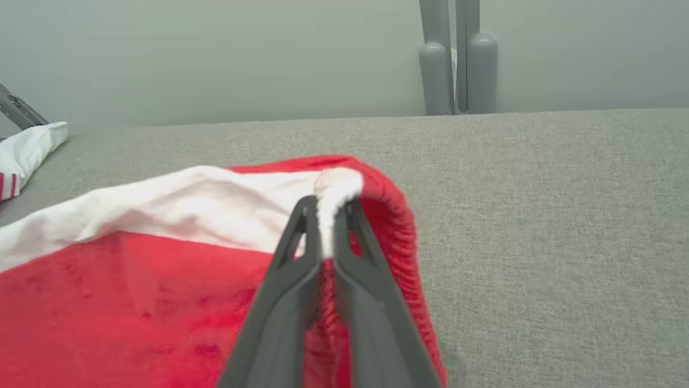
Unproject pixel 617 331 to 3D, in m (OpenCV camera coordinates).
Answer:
(0.142, 0.072, 0.225)

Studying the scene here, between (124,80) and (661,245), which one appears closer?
(661,245)

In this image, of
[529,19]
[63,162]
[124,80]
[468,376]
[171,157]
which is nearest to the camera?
[468,376]

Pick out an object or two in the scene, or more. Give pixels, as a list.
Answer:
- garment (114, 325)

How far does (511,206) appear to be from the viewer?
0.927 feet

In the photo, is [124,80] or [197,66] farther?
[124,80]

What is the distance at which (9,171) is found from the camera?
0.419 m

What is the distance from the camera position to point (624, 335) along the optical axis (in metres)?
0.223

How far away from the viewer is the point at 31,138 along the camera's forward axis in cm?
45.4

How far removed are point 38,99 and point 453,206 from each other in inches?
40.38

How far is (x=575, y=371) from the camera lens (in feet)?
0.714

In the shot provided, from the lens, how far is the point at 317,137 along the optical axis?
0.379m

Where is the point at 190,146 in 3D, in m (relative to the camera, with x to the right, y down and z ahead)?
(-0.161, -0.050, 0.413)

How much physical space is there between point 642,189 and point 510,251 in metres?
0.096

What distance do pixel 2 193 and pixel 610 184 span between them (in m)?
0.565

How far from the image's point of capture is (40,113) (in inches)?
37.00

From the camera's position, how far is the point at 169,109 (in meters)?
0.836

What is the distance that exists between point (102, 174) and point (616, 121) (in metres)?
0.473
